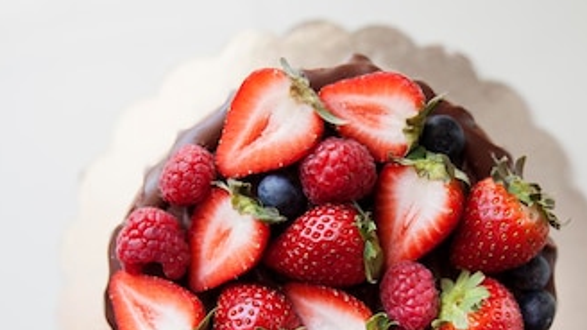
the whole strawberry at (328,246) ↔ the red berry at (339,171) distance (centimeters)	2.5
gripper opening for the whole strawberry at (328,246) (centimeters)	2.7
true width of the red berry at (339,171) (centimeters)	2.2
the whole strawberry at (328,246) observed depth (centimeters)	58.6
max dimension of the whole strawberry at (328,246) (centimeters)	3.8
